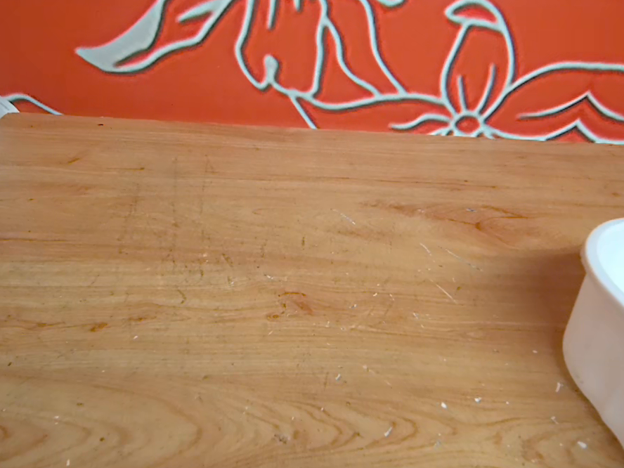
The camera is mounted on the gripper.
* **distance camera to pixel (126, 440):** 20 cm.
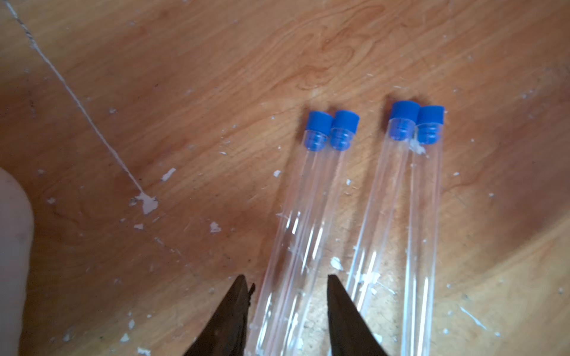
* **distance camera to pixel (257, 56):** 13 cm.
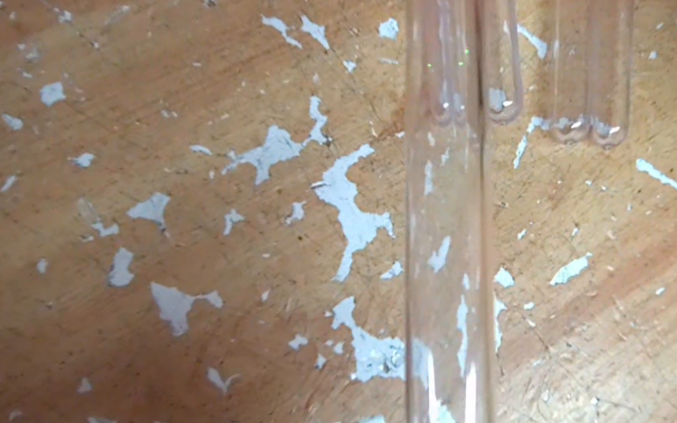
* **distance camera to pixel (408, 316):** 17 cm.
